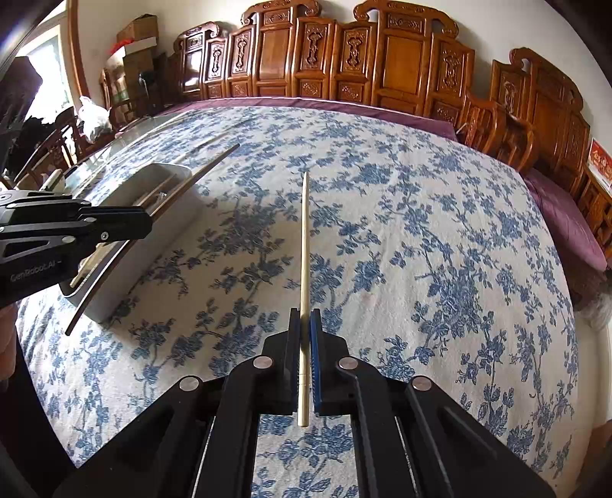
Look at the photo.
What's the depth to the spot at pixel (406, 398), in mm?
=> Its depth is about 65 mm.
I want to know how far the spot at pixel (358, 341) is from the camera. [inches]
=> Somewhere near 6.7 in.
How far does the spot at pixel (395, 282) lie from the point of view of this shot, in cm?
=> 20.2 cm from the camera.
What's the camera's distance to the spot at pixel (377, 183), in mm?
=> I'd estimate 300 mm.
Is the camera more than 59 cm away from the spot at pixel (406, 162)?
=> no
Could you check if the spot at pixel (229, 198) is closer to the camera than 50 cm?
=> yes
